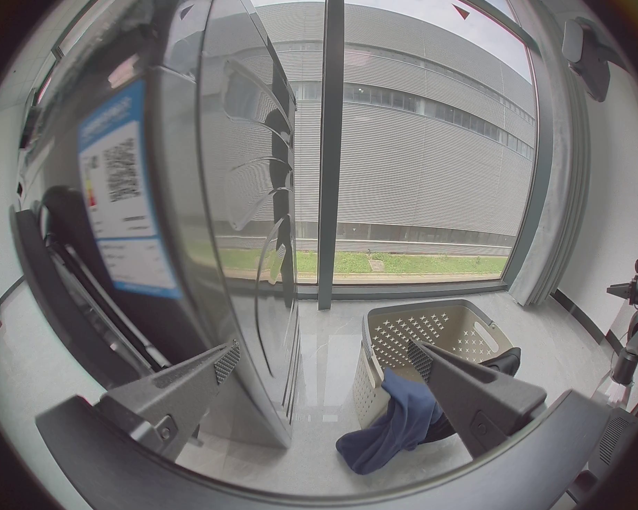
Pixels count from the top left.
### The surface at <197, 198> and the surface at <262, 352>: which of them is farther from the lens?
the surface at <262, 352>

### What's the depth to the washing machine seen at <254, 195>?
16.8 centimeters

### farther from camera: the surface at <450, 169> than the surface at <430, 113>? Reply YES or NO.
YES

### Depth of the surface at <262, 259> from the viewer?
20.3 centimeters

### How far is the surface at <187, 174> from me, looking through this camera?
7.3 centimeters

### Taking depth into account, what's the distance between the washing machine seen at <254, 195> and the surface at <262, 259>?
7.3 centimeters

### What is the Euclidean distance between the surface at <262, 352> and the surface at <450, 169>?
109.6 centimeters

